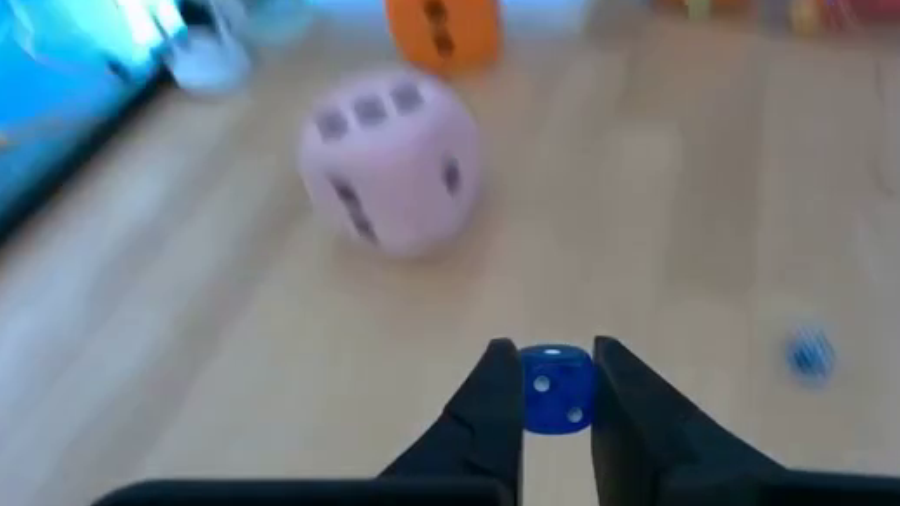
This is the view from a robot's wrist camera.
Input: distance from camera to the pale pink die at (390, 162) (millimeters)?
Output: 286 millimeters
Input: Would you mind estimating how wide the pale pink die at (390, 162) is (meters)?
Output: 0.110 meters
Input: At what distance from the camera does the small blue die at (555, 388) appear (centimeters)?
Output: 9.6 centimeters
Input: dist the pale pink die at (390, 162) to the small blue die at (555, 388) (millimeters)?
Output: 213 millimeters
